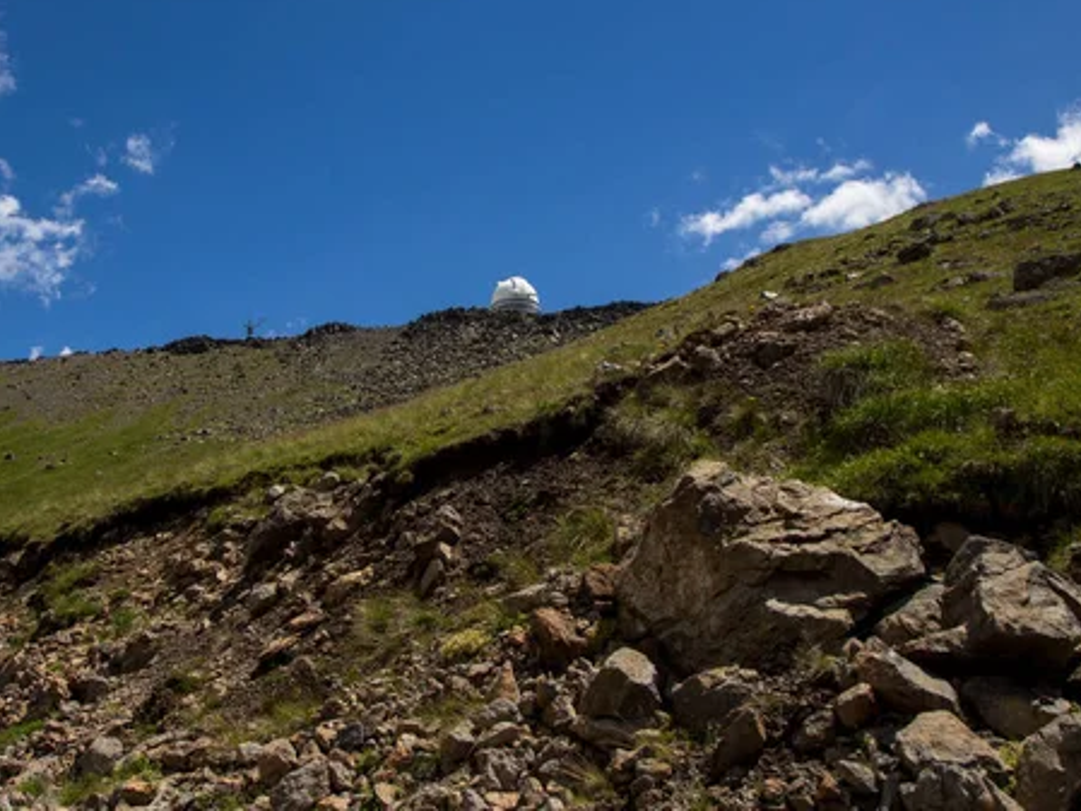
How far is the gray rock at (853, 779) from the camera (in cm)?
696.9
